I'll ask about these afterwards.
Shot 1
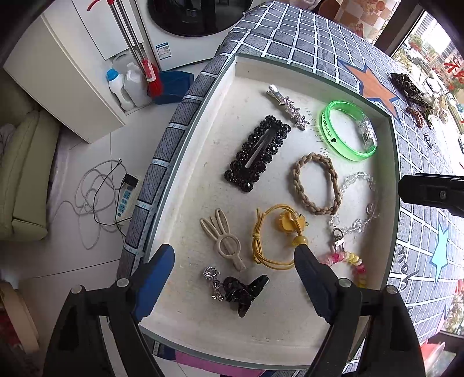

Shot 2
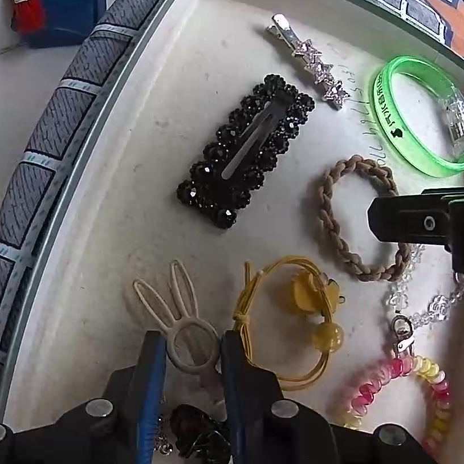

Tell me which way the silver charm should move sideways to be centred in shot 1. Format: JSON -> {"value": "left"}
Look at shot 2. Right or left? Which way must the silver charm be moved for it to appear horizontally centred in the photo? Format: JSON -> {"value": "left"}
